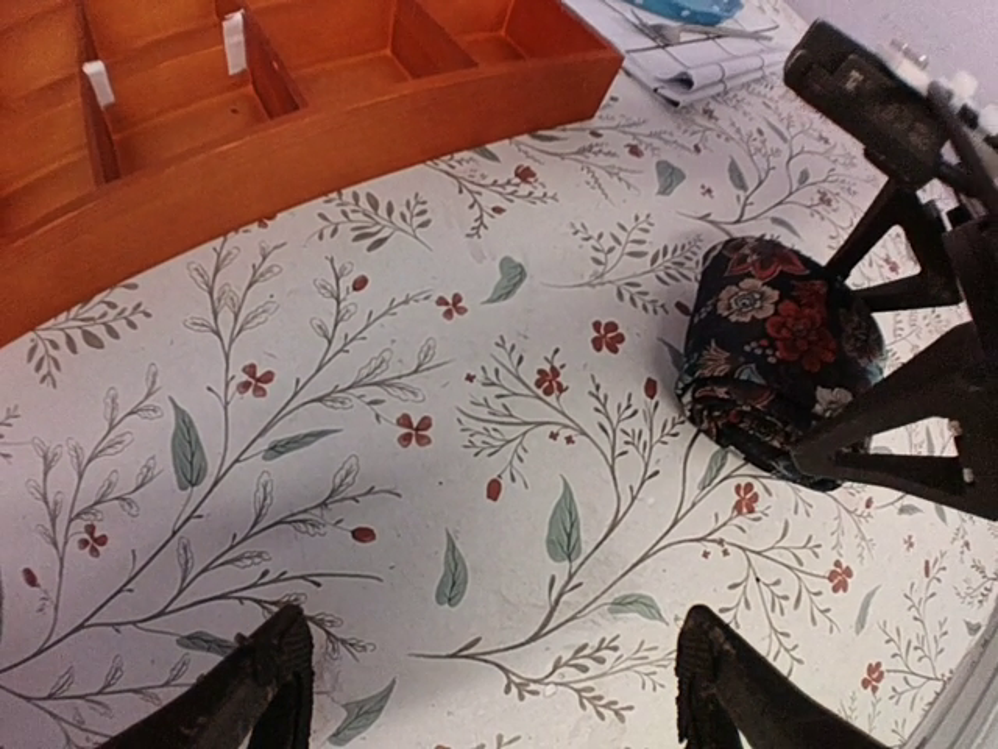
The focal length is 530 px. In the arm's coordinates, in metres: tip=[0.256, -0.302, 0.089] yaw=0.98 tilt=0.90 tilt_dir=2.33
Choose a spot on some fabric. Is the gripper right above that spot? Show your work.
Fabric: at (785, 344)
Going straight down, the gripper lands at: (432, 616)
Gap right in the image ≈ 0.118 m
Gap up in the image ≈ 0.089 m
Image right, in the arm's axes = (cos(yaw), sin(yaw)) = (cos(0.98), sin(0.98)) = (0.557, 0.830)
Image up, in the arm's axes = (-sin(yaw), cos(yaw)) = (-0.830, 0.557)
Move = gap right × image right + gap up × image up = 0.118 × (0.557, 0.830) + 0.089 × (-0.830, 0.557) = (-0.008, 0.148) m
Target = tip + move = (0.256, -0.302) + (-0.008, 0.148) = (0.248, -0.154) m
Length of the move = √((-0.008)² + 0.148²) = 0.148 m
Lined up (within 0.02 m)? 0.148 ≥ 0.02, so no
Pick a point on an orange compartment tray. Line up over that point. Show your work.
Orange compartment tray: at (306, 117)
Going straight down, the gripper lands at: (432, 616)
Gap right in the image ≈ -0.063 m
Gap up in the image ≈ 0.166 m
Image right, in the arm's axes = (cos(yaw), sin(yaw)) = (cos(0.98), sin(0.98)) = (0.557, 0.830)
Image up, in the arm's axes = (-sin(yaw), cos(yaw)) = (-0.830, 0.557)
Move = gap right × image right + gap up × image up = -0.063 × (0.557, 0.830) + 0.166 × (-0.830, 0.557) = (-0.173, 0.040) m
Target = tip + move = (0.256, -0.302) + (-0.173, 0.040) = (0.083, -0.262) m
Length of the move = √((-0.173)² + 0.040²) = 0.178 m
Lined up to begin with (within 0.02 m)? 0.178 ≥ 0.02, so no
